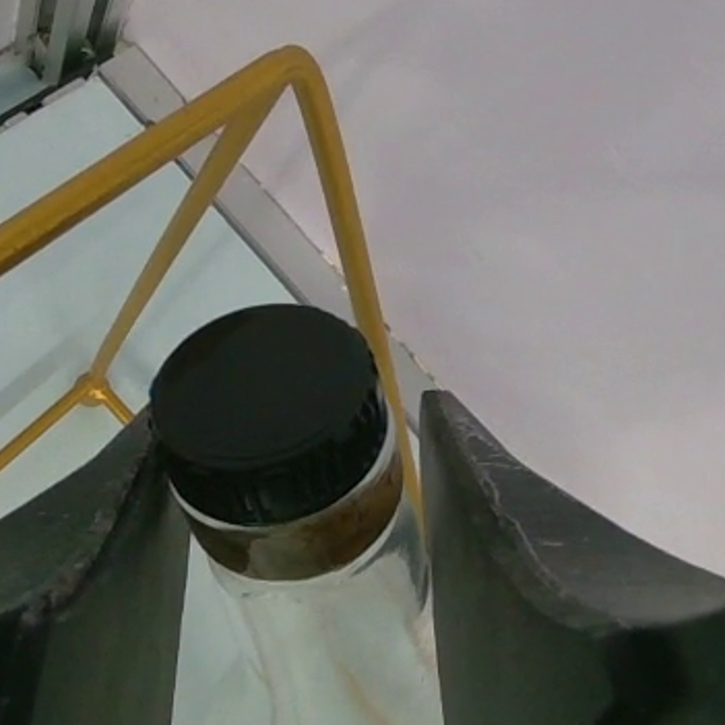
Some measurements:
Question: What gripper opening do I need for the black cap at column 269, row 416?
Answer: 1.0 inches

